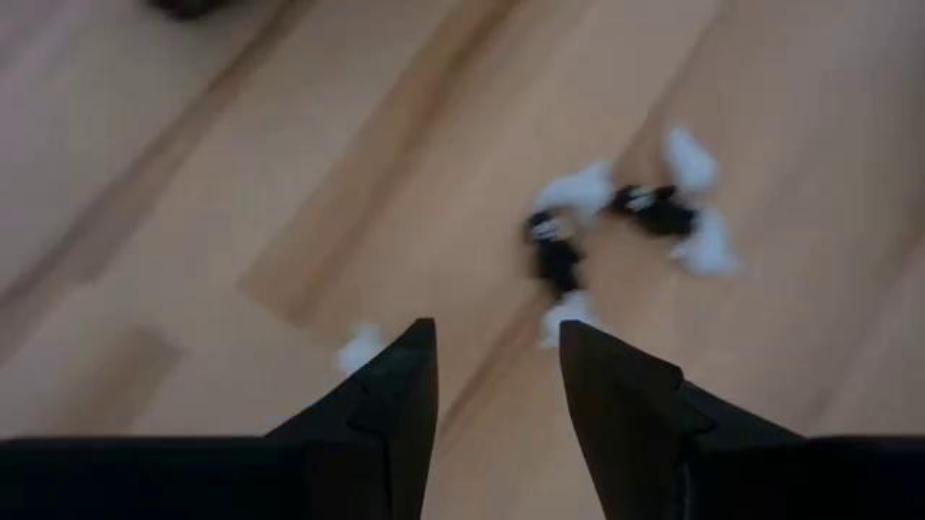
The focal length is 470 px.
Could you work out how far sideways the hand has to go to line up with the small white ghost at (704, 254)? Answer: 3.5 inches right.
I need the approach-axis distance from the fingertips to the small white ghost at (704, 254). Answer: 3.5 inches.
